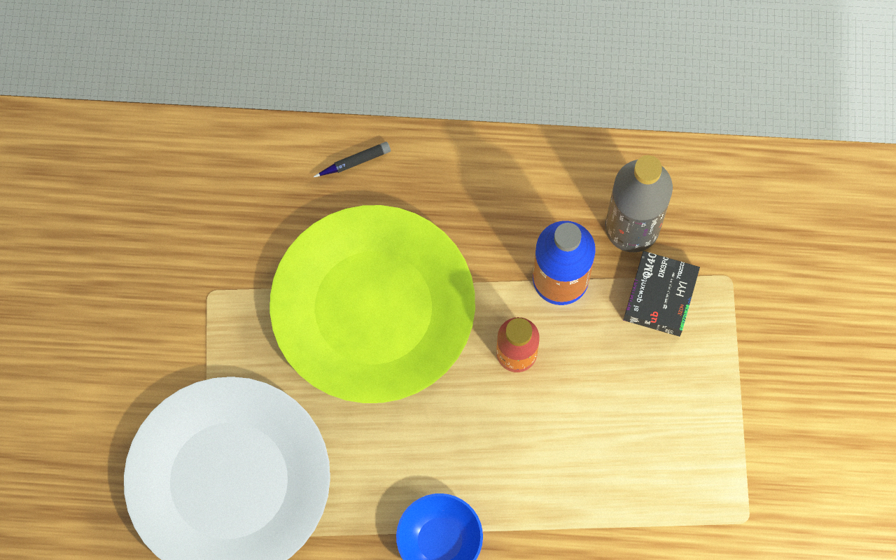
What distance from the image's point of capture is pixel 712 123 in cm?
331.5

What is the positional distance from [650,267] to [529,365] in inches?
7.37

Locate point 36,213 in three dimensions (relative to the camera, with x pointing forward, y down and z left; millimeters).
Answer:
(2368, -82, 504)

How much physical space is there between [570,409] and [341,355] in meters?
0.280

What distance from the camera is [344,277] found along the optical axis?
2.336 meters

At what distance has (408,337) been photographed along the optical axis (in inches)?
91.12

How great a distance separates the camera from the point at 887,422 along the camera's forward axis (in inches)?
89.99

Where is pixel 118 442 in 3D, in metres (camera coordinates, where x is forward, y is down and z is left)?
(2.288, 0.191, 0.389)

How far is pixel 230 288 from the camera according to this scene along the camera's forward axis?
7.673 ft

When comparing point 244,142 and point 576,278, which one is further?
point 244,142

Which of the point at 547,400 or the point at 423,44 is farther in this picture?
the point at 423,44

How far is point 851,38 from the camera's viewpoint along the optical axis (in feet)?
11.010

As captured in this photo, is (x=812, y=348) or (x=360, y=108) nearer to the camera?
(x=812, y=348)

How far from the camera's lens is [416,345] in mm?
2311

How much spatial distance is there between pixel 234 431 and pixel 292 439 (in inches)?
2.81

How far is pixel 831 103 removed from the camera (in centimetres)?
332.3

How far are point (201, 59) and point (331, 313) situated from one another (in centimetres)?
115.3

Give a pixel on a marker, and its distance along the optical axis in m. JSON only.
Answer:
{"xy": [356, 159], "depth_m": 2.369}
